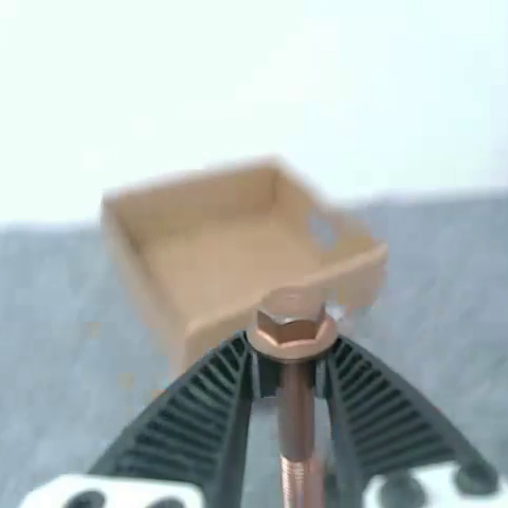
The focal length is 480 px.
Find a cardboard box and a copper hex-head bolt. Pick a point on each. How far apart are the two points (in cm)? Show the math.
Cardboard box: pixel (201, 242), depth ≈ 50.6 cm
Copper hex-head bolt: pixel (293, 328), depth ≈ 10.7 cm
Difference in the image plane ≈ 12.2 cm
Depth difference = 50.6 - 10.7 = 39.9 cm
Distance = sqrt(difference in the image plane^2 + depth difference^2) = sqrt(12.2^2 + 39.9^2) = 41.7 cm
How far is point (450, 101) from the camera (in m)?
0.58
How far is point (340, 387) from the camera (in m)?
0.10
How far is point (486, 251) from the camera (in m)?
0.57
